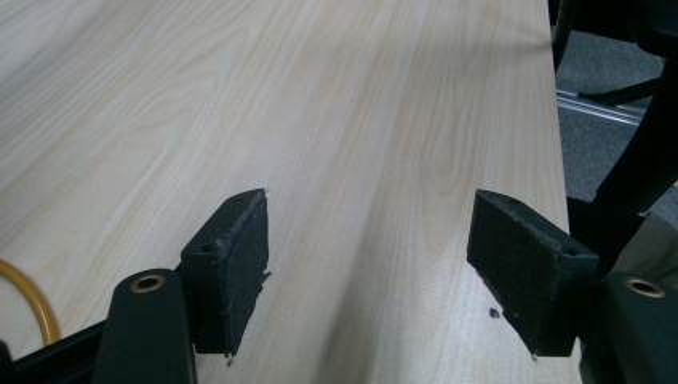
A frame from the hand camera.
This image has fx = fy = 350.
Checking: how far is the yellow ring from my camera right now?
14.2 cm
